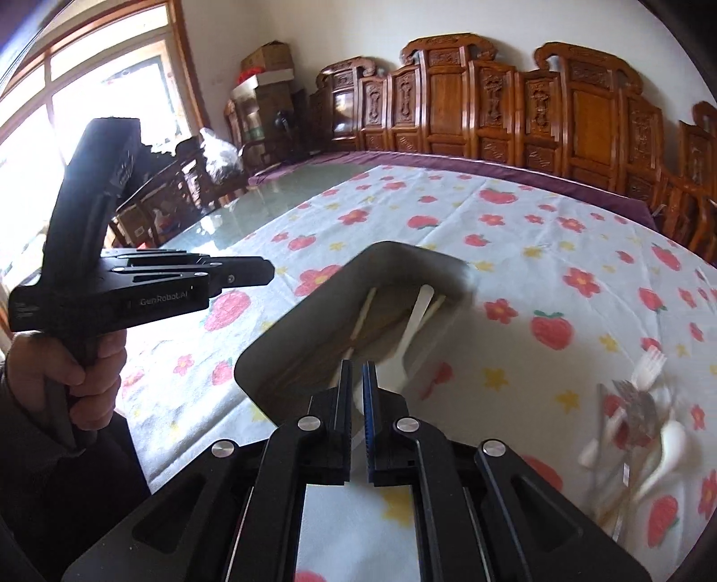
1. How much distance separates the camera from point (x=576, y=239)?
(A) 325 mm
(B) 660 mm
(A)
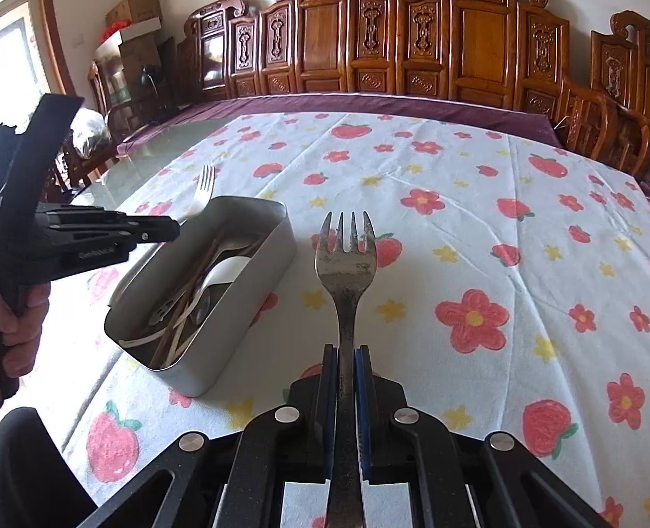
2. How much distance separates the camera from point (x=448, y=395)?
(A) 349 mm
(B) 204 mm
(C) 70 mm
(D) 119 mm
(B)
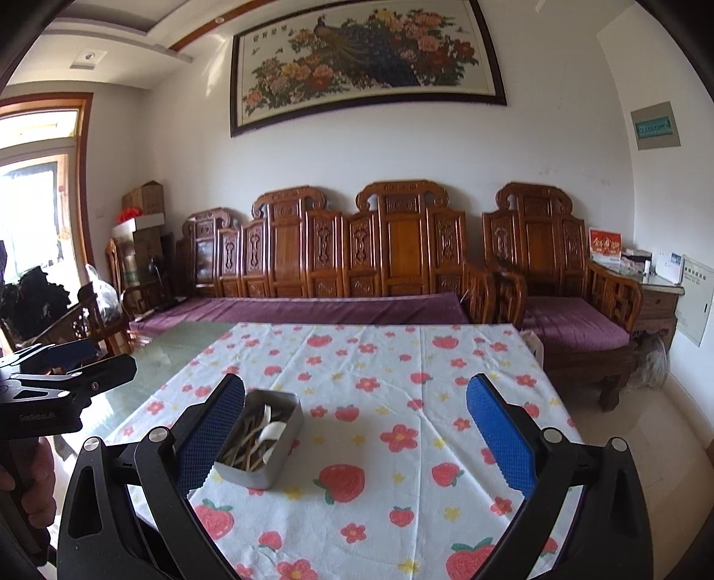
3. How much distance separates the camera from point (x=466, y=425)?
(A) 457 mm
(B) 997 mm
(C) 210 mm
(A)
